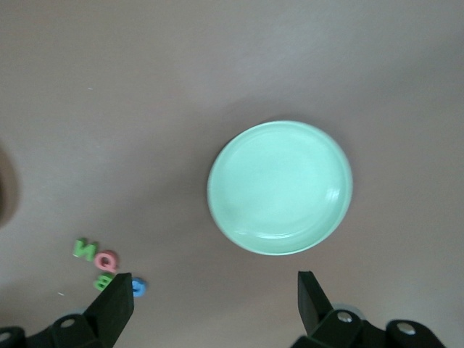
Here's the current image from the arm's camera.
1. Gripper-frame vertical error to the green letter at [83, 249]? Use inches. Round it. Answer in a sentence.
The gripper's vertical error to the green letter at [83, 249], expressed in its own frame, is 4 in down.
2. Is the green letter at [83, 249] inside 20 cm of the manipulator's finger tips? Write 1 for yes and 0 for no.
0
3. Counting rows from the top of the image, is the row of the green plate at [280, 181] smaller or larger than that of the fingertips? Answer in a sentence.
The row number is smaller for the green plate at [280, 181].
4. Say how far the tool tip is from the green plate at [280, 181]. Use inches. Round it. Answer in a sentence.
The green plate at [280, 181] is located 10 in from the end effector's fingertips.
